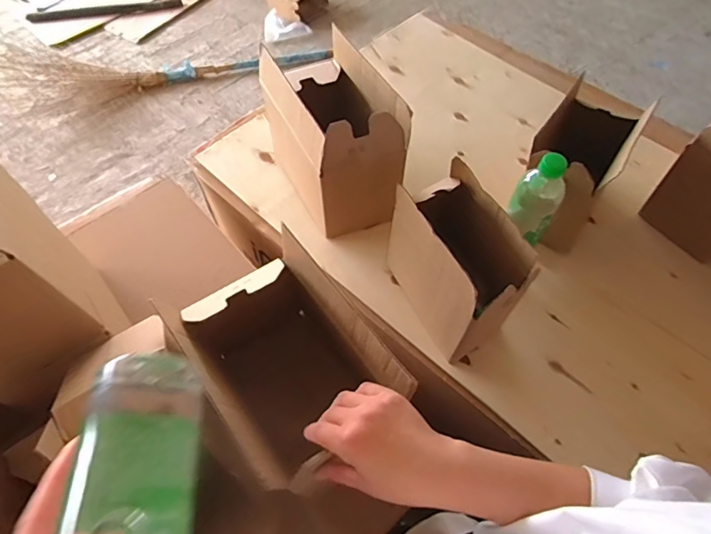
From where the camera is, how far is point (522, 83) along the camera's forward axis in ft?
3.38

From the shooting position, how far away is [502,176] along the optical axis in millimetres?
916

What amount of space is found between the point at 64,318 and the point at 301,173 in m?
0.47

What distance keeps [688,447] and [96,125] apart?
2.45 meters

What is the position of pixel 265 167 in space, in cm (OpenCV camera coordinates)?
(-16.8, -18.5, 88.1)

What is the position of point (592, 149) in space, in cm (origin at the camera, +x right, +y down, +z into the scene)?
(40.0, -19.9, 80.3)

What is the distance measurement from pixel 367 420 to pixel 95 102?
243.4 centimetres

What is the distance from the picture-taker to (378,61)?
106.8 cm

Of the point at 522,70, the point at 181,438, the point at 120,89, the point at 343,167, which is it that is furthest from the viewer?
the point at 120,89

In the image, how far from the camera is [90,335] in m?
0.53

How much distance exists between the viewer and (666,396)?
2.161 feet

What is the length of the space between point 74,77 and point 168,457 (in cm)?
257.5

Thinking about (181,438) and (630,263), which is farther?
(630,263)

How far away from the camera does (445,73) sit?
3.461ft

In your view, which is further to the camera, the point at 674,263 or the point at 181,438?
the point at 674,263

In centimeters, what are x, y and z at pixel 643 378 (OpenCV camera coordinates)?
(40.8, 15.7, 67.3)

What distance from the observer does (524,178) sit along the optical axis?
0.69 meters

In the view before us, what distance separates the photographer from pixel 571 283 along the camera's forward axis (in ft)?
2.48

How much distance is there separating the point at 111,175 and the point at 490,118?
1707mm

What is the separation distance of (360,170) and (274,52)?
2.06 m

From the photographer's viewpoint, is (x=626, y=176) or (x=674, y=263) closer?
(x=674, y=263)

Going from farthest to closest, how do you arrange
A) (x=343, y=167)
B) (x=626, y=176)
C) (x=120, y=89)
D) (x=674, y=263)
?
(x=120, y=89) > (x=626, y=176) > (x=674, y=263) > (x=343, y=167)

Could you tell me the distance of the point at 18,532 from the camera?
240 mm
